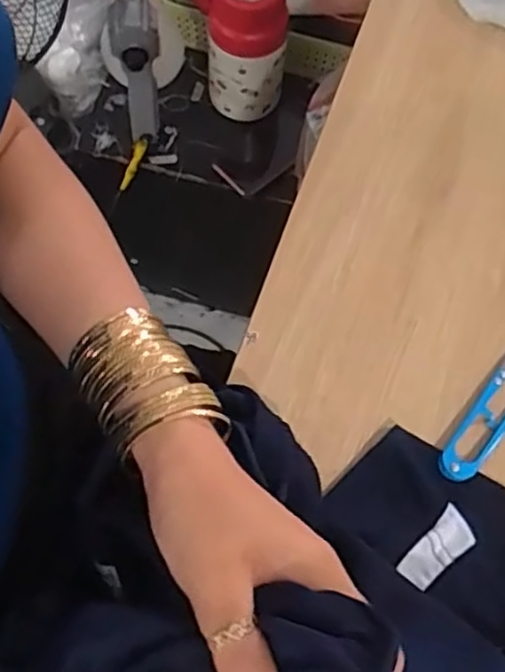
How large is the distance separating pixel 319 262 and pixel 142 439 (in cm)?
21.5

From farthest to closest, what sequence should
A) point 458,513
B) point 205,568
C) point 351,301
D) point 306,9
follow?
point 306,9, point 351,301, point 458,513, point 205,568

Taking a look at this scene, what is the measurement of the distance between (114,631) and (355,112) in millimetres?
392

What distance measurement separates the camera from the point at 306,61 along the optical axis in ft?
3.09

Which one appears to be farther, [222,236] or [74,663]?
[222,236]

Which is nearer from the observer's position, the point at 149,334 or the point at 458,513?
the point at 149,334

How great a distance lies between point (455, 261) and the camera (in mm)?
467

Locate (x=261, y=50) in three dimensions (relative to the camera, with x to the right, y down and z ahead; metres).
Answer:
(0.011, -0.343, 0.798)

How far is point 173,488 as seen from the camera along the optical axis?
0.913ft

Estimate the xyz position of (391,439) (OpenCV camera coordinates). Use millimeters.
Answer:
(86, 64, 420)

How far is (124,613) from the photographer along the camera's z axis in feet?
0.86

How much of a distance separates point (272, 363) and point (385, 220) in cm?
13.6

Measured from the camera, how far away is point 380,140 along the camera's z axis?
500 mm

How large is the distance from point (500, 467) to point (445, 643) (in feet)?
0.40

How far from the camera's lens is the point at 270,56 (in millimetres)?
811

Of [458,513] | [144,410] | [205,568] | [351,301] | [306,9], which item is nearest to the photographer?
[205,568]

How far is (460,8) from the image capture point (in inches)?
21.90

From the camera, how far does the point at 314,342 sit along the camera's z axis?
1.457 ft

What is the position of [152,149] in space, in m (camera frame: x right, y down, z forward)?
(-0.136, -0.254, 0.912)

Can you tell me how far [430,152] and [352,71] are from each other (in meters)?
0.09

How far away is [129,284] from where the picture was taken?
0.35m

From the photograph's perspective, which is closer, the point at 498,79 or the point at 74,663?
the point at 74,663

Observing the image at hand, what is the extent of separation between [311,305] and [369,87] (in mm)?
186
